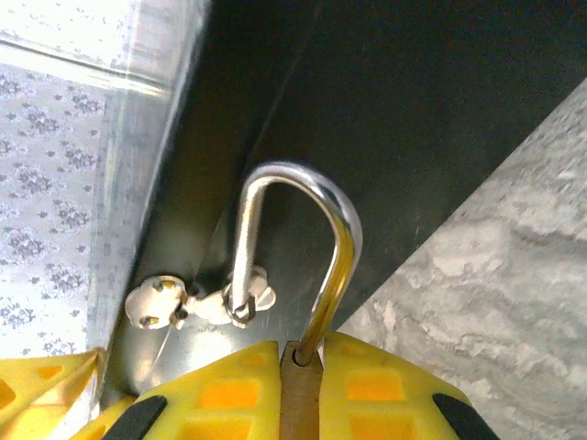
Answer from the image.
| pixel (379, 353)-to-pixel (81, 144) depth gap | 0.615 m |
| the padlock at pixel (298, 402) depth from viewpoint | 0.070 m |
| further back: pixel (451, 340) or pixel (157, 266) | Pixel (451, 340) |
